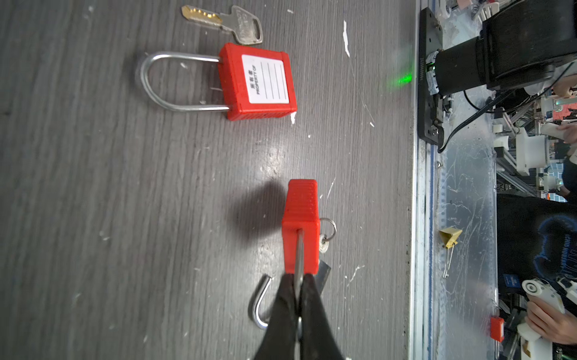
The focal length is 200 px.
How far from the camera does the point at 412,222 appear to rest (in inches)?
11.51

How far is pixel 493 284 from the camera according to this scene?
0.571m

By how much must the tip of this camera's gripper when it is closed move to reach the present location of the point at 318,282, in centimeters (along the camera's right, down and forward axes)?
(1.9, 3.2, 6.8)

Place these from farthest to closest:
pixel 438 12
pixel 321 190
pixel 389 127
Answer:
pixel 438 12
pixel 389 127
pixel 321 190

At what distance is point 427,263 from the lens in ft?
1.030

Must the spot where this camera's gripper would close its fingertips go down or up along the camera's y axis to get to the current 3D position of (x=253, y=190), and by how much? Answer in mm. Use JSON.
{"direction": "up", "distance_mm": 39}

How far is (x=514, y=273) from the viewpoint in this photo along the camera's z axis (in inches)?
26.68

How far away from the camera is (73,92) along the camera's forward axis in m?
0.092

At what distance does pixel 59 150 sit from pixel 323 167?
163 millimetres

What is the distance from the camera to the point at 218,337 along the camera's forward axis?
127 mm

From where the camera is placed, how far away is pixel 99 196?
0.096 meters

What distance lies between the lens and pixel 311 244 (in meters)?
0.112

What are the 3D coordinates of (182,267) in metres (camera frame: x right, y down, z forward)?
(-0.065, 0.052, 0.116)

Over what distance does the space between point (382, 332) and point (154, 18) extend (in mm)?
339

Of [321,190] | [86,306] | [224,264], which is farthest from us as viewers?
[321,190]

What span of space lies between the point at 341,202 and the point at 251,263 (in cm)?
10.2

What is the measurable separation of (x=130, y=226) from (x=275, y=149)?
9.6 centimetres

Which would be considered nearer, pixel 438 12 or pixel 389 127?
pixel 389 127

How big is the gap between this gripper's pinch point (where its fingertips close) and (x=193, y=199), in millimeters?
75

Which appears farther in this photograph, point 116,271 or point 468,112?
point 468,112

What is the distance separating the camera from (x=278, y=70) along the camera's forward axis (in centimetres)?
13.6

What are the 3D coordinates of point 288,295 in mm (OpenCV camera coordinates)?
(-3, 44, 77)

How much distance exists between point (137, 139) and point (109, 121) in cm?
1.3

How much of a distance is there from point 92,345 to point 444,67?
43.0cm

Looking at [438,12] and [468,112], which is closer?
[438,12]

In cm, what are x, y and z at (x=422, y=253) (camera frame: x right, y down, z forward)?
(19.1, 11.7, 30.5)

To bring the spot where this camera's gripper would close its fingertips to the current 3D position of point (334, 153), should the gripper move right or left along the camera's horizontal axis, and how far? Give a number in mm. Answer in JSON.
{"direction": "right", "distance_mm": 38}
